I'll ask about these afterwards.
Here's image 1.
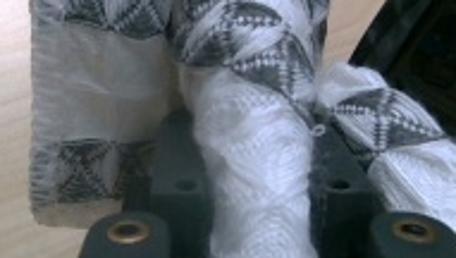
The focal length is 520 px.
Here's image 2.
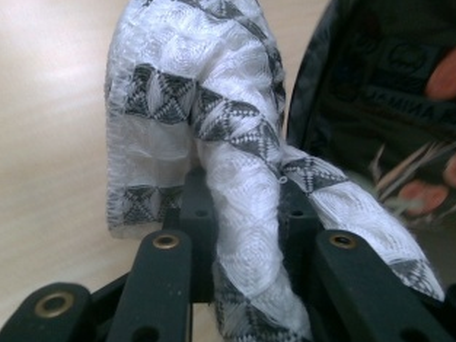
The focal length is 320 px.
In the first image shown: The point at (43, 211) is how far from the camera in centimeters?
The depth is 10.7cm.
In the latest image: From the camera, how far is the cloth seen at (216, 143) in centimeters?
Maybe 8.0cm.
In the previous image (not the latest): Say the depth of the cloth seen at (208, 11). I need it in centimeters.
That's 8.1cm.
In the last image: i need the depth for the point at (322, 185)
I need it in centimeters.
About 9.0cm from the camera.
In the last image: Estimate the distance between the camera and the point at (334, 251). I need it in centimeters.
Looks like 6.8cm.
